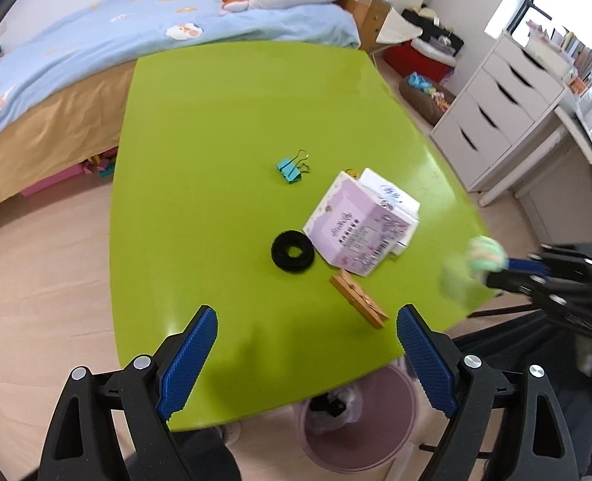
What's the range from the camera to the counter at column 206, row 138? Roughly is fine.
Seen from the camera, the counter at column 206, row 138 lies at a depth of 0.26 m.

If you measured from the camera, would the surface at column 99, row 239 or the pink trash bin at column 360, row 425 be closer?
Looking at the surface at column 99, row 239 and the pink trash bin at column 360, row 425, what sits nearer the lens is the pink trash bin at column 360, row 425.

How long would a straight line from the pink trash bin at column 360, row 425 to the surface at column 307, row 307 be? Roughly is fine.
The straight-line distance between the pink trash bin at column 360, row 425 and the surface at column 307, row 307 is 0.43 m.

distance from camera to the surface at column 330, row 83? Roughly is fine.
The scene depth at the surface at column 330, row 83 is 0.36 m.

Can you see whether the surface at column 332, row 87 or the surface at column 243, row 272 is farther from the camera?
Between the surface at column 332, row 87 and the surface at column 243, row 272, the one lying at greater depth is the surface at column 332, row 87.

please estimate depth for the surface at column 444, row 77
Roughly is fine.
The distance between the lens and the surface at column 444, row 77 is 1.25 m.

